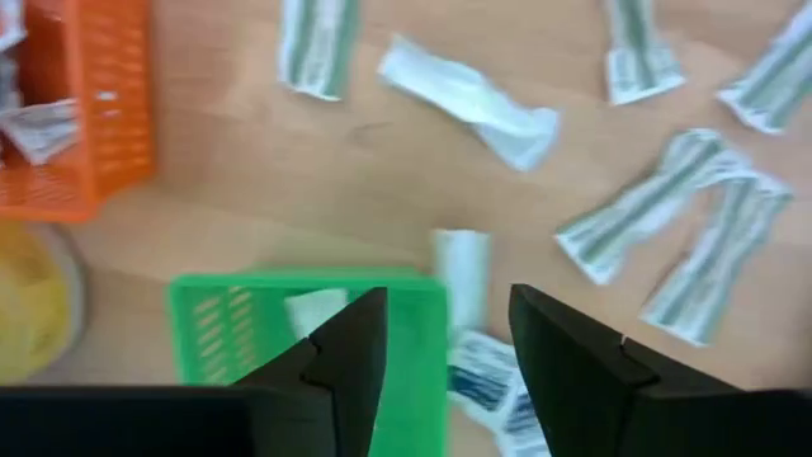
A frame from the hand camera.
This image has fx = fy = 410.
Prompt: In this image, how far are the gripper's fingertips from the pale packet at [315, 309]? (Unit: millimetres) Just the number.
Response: 129

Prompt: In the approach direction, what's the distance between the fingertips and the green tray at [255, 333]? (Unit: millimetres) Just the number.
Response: 98

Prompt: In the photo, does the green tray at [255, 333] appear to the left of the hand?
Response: yes

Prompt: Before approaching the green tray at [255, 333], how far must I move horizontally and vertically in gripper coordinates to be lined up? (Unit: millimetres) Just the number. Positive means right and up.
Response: (-96, -79)

